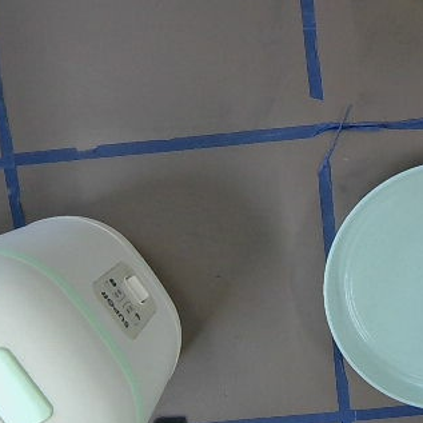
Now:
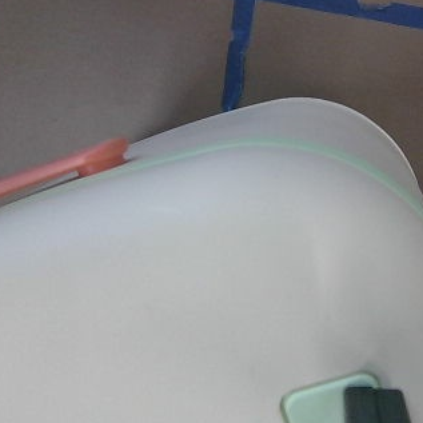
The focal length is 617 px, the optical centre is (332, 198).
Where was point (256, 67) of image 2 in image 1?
[29, 206]
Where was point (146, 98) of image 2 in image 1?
out of view
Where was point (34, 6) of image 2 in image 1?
out of view
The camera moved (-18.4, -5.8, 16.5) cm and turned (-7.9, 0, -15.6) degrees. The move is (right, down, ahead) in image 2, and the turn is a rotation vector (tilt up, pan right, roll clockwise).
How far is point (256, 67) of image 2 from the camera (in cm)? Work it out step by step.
In image 1: (29, 206)
Lens distortion: small
With the camera's turn undone = (29, 206) rotated by (7.9, 0, 15.6) degrees = (45, 38)
Shift in x = 45 - 256 = -211 px
Pixels from centre = 45 - 332 = -287 px
Depth = (focal length * move right - pixels from centre * move ahead) / shift = (617 * (-18.4) - (-287) * 16.5) / (-211) = (-11352.8 - (-4735.5)) / (-211) = -6617.3 / (-211) = 31.4 cm
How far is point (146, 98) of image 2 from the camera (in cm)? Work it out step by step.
In image 1: out of view, so can't triangulate
Depth by eye ≈ 32.0 cm
